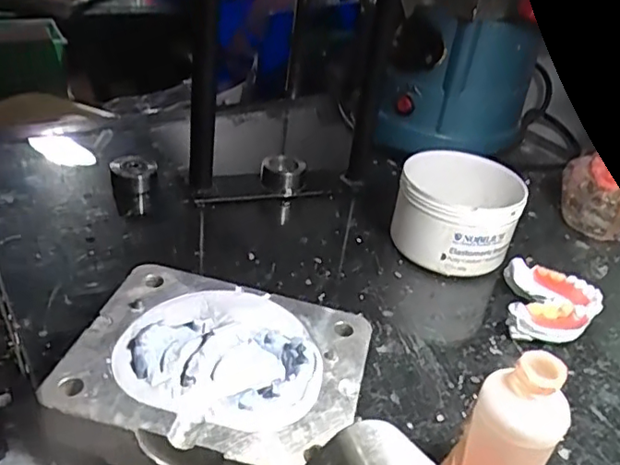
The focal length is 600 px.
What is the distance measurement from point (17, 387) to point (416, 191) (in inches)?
10.80

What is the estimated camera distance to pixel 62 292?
0.38 metres

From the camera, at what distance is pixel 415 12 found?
1.698 feet

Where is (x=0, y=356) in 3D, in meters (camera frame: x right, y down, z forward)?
(-0.172, 0.069, 0.332)

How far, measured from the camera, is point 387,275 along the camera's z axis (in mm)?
430

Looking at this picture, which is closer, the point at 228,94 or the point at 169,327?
the point at 169,327

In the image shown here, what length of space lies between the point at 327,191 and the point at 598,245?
0.23 m

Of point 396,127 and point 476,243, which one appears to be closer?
point 476,243

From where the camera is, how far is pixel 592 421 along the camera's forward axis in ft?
1.12

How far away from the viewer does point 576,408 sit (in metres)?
0.35

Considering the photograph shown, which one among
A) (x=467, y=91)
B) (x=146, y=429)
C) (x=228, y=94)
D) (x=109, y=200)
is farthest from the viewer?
(x=228, y=94)

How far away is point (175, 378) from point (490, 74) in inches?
15.89

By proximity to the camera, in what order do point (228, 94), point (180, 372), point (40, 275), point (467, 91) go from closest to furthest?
point (180, 372), point (40, 275), point (467, 91), point (228, 94)

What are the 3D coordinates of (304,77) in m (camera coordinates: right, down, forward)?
(-0.009, -0.230, 0.889)

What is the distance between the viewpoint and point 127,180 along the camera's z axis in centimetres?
47.9

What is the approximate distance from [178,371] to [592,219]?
1.226 feet

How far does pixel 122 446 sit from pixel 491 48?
1.441 ft

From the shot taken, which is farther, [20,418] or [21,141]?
[21,141]

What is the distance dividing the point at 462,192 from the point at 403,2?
0.18 meters

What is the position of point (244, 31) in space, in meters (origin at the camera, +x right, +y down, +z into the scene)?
(-0.091, -0.282, 0.843)

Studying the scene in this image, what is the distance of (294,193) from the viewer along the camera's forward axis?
501 millimetres

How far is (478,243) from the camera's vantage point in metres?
0.42

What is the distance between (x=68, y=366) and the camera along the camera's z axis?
10.96 inches
